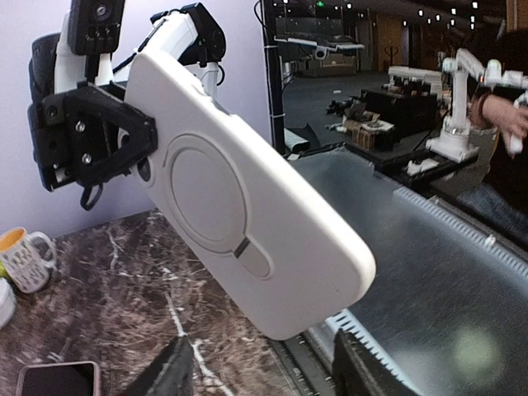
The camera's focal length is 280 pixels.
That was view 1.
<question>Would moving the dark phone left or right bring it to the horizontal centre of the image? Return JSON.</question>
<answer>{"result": "right"}</answer>
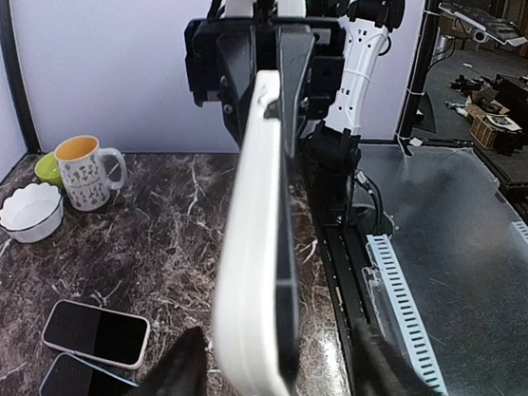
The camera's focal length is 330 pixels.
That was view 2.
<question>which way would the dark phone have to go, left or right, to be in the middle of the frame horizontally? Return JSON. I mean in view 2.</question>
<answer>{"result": "right"}</answer>
